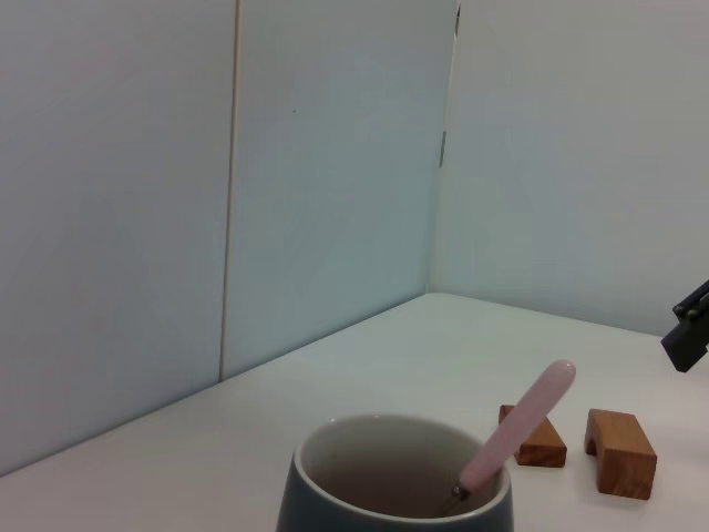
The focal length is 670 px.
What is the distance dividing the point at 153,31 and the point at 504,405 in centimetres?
33.9

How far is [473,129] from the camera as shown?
0.805m

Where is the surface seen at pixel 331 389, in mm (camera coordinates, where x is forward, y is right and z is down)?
(525, -12, 94)

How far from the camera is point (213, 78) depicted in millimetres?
454

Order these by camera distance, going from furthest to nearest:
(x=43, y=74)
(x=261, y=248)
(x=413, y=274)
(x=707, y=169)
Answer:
(x=413, y=274) → (x=707, y=169) → (x=261, y=248) → (x=43, y=74)

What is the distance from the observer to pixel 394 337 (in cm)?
66.4

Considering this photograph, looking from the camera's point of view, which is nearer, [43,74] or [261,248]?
[43,74]

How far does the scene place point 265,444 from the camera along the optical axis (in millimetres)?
431

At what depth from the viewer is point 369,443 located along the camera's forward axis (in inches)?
10.76

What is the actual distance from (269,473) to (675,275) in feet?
1.751

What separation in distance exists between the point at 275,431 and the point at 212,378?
0.087 m

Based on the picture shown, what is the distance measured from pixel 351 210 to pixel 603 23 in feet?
1.128

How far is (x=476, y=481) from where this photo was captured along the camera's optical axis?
24.6 centimetres

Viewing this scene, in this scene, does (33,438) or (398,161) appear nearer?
(33,438)

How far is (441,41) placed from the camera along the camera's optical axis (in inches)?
29.84

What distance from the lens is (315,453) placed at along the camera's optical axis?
10.16 inches

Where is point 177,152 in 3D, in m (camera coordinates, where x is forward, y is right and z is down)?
(0.439, -0.109, -0.076)

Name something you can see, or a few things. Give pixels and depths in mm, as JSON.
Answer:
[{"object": "cup", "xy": [393, 488], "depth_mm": 271}]
